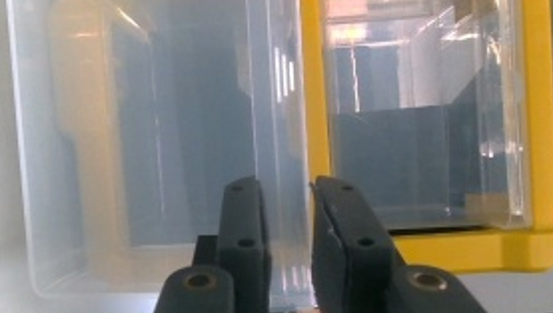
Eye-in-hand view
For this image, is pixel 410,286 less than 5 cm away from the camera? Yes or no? no
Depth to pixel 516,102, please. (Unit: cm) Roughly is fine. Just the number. 19
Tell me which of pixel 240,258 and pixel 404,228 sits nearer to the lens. pixel 240,258
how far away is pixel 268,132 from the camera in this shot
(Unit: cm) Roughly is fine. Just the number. 9
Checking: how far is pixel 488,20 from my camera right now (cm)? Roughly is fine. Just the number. 20
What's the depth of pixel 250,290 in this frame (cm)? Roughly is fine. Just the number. 8
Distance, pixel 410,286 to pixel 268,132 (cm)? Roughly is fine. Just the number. 4
